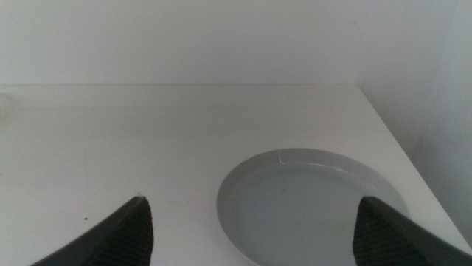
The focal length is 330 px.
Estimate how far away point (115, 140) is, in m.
0.465
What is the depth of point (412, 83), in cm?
62.2
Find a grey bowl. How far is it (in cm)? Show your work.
Position in the image: (313, 199)
Edges: (217, 207), (406, 207)
Span in the image = 406 - 217 = 189 px
True span: about 18.9 cm
Depth = focal length * true span / span in the image = 330 * 18.9 / 189 = 33.0 cm
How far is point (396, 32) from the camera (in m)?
0.576
